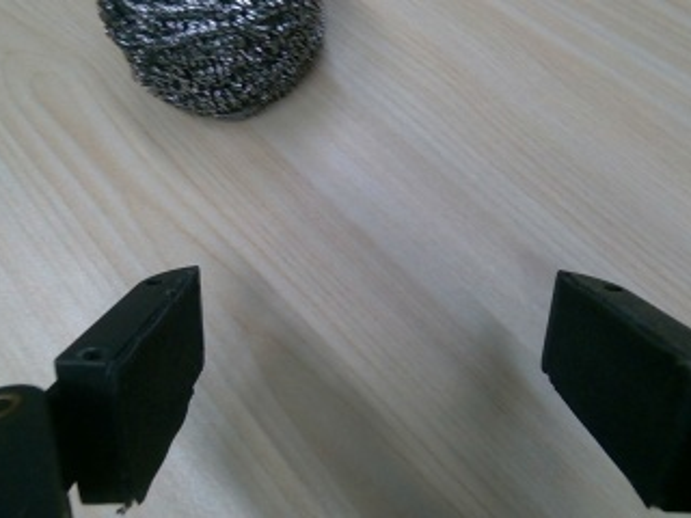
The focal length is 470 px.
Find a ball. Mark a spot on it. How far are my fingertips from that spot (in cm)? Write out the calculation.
Where the fingertips would meet: at (364, 286), depth ~ 11.2 cm
Ball: at (210, 50), depth ~ 11.2 cm
Forward = object depth - fingertip depth = 11.2 - 11.2 = 0.0 cm
Right of the fingertips ~ -3.7 cm
Down from the fingertips ~ -5.6 cm
Distance = sqrt(forward**2 + right**2 + down**2) = sqrt(0.0**2 + (-3.7)**2 + (-5.6)**2) = 6.7 cm
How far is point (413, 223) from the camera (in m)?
0.13
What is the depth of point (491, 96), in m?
0.14
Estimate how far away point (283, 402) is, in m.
0.12
